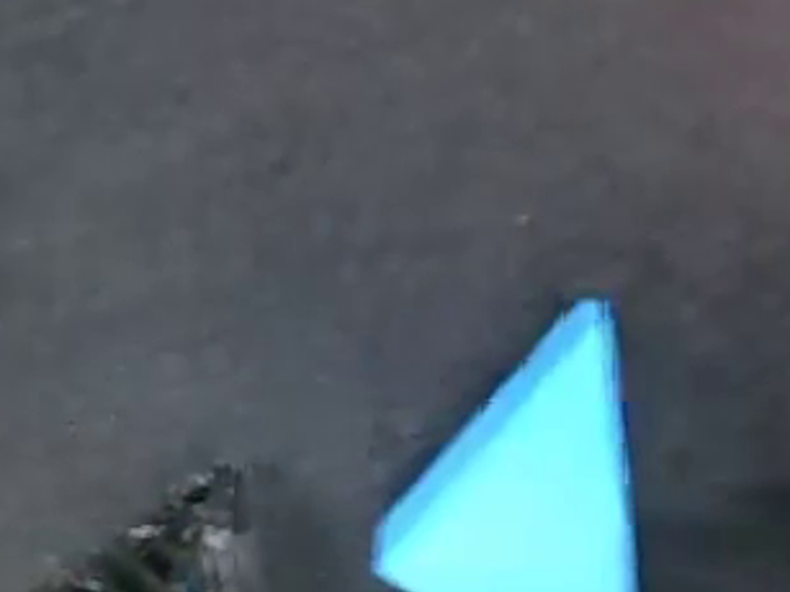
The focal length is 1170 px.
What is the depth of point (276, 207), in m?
0.113
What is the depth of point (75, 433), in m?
0.126
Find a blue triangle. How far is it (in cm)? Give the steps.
Pixel: (536, 510)
Edges: (378, 528), (631, 504)
Size in the image = √((631 − 378)² + (528 − 504)²) = 254 px
True size ≈ 2.7 cm
Depth = focal length × true size / size in the image = 1170 × 2.7 / 254 = 12.4 cm
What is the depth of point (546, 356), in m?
0.113
